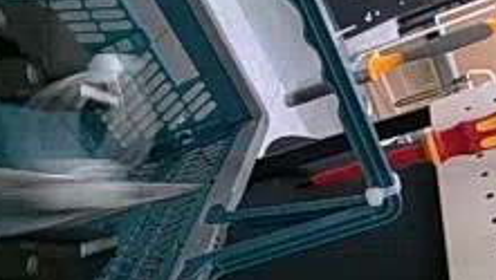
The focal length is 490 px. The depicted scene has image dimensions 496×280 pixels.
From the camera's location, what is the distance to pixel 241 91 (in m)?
0.389

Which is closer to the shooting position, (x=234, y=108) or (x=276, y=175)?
(x=234, y=108)

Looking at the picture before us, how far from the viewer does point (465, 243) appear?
1.100 feet

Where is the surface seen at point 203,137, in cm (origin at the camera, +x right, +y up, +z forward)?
(-3.5, 0.1, 40.8)

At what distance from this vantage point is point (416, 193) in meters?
0.442

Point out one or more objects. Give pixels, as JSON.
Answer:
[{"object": "pale card", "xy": [44, 191]}]

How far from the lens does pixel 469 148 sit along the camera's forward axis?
0.982ft

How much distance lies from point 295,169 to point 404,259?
23.6cm

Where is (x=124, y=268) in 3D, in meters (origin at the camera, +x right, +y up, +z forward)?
(-0.076, -0.080, 0.312)

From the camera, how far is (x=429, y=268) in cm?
35.9

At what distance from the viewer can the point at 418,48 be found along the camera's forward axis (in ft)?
1.488

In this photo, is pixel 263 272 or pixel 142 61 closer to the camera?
pixel 142 61

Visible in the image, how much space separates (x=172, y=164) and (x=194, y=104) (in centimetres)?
5.2

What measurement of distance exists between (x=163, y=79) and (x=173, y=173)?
75 millimetres

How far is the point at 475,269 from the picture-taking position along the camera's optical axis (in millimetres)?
312

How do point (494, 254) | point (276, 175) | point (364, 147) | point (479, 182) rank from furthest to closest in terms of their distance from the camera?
point (276, 175)
point (479, 182)
point (494, 254)
point (364, 147)

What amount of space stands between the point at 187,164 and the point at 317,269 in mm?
149

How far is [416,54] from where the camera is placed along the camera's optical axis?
0.455 metres
